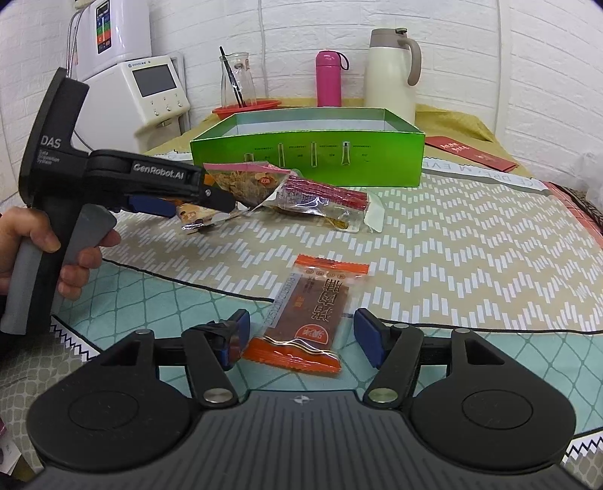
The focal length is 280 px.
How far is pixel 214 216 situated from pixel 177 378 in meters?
0.163

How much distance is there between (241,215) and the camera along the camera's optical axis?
285mm

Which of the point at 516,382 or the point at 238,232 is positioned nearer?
the point at 516,382

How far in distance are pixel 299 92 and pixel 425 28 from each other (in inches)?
16.13

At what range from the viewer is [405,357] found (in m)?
0.073

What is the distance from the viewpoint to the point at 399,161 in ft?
1.000

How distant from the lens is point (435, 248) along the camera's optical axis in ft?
0.722

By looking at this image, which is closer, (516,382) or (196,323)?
(516,382)

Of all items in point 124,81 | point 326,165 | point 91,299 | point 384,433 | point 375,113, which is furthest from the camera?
point 124,81

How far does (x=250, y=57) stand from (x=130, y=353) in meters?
0.860

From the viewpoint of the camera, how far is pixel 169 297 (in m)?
0.191

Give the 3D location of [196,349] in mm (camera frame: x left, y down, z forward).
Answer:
(32, 31, 76)

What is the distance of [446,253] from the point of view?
21.4 centimetres

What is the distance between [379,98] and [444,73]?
22.6 cm

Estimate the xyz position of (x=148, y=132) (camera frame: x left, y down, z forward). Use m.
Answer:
(0.466, -0.340, 0.707)

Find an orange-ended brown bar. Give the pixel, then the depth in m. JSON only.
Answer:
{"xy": [313, 313], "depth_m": 0.166}

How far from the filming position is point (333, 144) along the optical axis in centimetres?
29.8

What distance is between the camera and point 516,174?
1.246 feet
